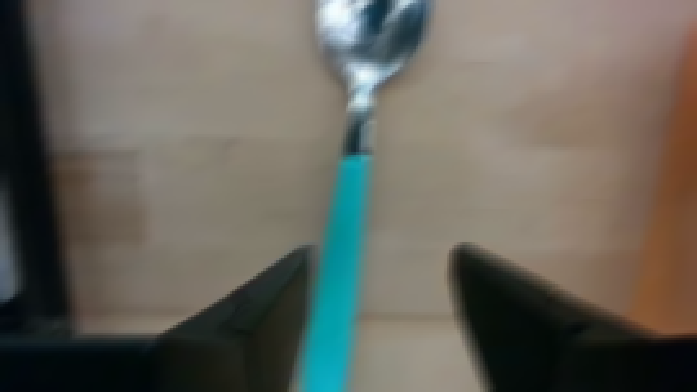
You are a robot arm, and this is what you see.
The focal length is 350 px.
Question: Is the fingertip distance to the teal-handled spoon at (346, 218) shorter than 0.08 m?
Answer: Yep

